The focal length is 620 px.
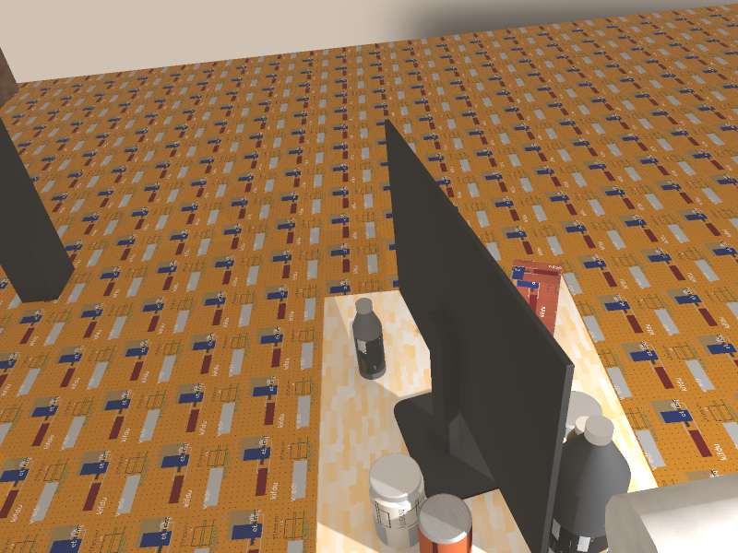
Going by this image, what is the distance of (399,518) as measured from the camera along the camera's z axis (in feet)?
2.84

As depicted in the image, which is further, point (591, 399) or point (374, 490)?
point (591, 399)

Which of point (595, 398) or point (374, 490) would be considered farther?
point (595, 398)

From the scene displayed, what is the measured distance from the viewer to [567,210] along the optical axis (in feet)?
9.08

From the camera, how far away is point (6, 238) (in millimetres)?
2416

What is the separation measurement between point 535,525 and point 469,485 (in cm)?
24.5

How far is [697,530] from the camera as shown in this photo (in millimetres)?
428

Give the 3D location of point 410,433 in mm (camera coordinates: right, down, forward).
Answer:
(71, 271, 1074)

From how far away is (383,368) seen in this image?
1.19 meters

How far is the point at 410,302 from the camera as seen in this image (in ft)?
3.74

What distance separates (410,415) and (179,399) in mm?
1239

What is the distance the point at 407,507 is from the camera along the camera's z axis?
854 mm

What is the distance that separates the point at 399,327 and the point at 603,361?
3.431 feet

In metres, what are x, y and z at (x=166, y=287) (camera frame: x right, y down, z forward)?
(-0.849, 0.044, 2.611)

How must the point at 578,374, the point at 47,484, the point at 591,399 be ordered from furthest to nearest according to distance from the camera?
the point at 47,484, the point at 578,374, the point at 591,399

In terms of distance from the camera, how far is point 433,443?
1053mm

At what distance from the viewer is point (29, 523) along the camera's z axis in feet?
5.84

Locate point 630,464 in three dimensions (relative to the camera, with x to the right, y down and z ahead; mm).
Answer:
(418, 302, 996)

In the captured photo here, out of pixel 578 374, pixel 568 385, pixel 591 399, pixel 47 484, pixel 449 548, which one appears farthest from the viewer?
pixel 47 484

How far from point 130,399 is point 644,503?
1.97 meters

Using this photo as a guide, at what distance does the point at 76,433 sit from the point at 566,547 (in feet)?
5.72

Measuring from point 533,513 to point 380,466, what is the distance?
22.8 centimetres
